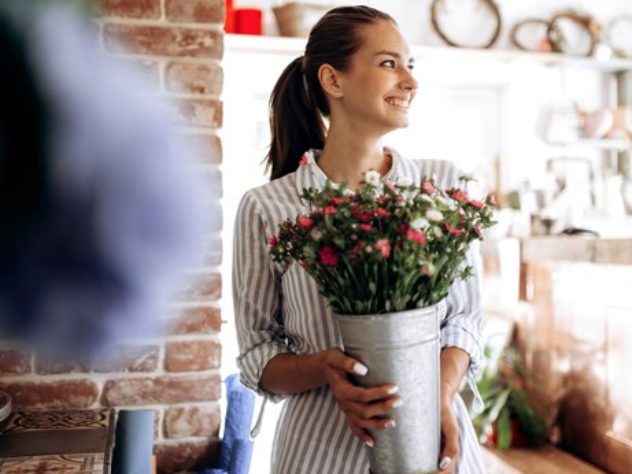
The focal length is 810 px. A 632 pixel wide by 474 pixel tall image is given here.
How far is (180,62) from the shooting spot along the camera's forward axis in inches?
64.9

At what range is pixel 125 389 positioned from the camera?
5.50 feet

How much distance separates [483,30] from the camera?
4.49m

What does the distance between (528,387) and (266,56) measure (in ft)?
6.83

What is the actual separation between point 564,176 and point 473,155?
1.74 feet

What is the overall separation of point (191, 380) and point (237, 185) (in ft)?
8.11

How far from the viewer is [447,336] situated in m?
1.08

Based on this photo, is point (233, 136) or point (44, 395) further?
point (233, 136)

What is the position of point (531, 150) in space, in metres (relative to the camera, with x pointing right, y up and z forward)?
(1.23, 0.50, 4.60)

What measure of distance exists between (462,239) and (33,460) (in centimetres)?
76

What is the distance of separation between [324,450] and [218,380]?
687mm

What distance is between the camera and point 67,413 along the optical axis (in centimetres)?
161

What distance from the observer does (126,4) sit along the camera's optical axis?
1.60 meters

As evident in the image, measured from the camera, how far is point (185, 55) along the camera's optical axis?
1652 millimetres

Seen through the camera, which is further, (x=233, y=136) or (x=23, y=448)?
(x=233, y=136)

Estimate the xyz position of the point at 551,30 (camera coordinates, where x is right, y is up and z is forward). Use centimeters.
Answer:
(133, 116, 453)

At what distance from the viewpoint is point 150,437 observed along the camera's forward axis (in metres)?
1.62

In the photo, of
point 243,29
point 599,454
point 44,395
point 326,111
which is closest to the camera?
point 326,111

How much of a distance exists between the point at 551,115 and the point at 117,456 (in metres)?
3.62

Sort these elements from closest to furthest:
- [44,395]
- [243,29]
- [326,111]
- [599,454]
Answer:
[326,111], [44,395], [599,454], [243,29]

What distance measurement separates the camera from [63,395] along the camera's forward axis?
165 centimetres

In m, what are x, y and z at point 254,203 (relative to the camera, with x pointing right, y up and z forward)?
(-0.09, 0.05, 1.15)

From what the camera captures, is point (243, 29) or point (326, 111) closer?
point (326, 111)
